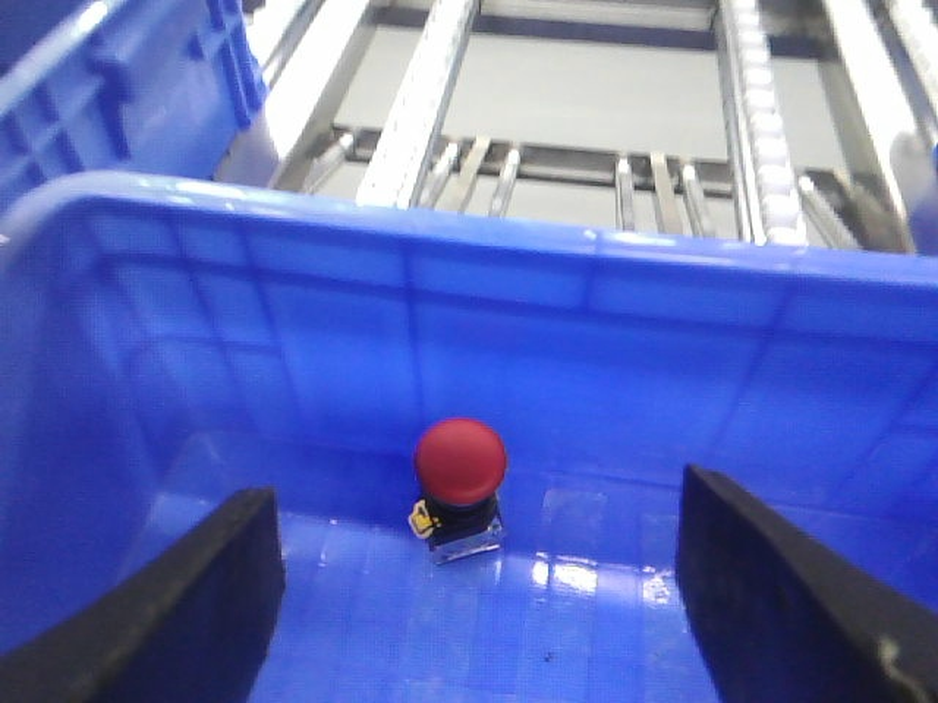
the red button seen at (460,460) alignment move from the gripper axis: left: 0.2 inches and down: 3.1 inches
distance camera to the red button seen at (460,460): 11.5 inches
